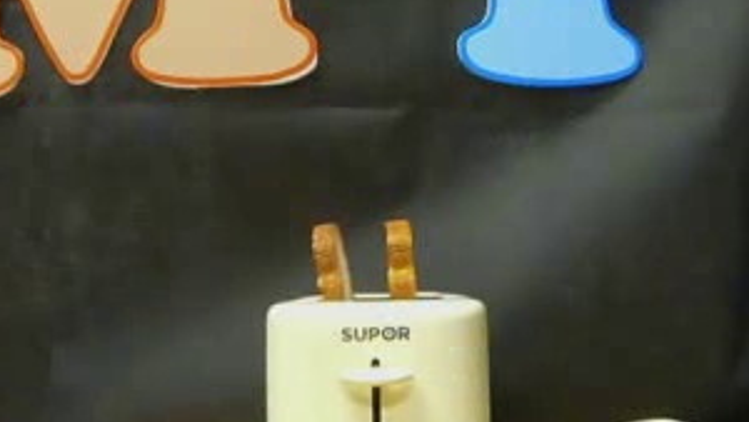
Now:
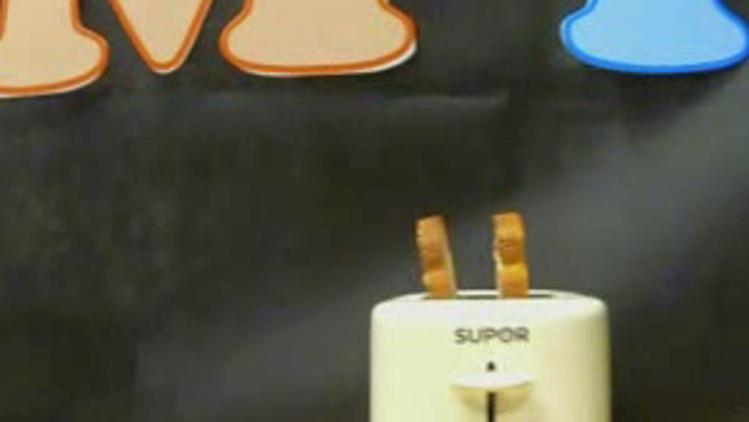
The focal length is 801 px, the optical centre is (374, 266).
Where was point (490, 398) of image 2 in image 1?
[375, 392]
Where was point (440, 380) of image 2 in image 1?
[329, 376]
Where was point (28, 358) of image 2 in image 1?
out of view
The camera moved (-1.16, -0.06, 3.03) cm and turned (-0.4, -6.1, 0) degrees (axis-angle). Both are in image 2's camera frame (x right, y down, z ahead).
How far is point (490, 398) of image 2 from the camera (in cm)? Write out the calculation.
Same point in image 1: (375, 392)
Lens distortion: too large to triangulate
Depth: about 38.5 cm
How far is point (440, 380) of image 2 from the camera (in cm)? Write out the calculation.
Same point in image 1: (329, 376)
Lens distortion: too large to triangulate
Depth: about 39.6 cm
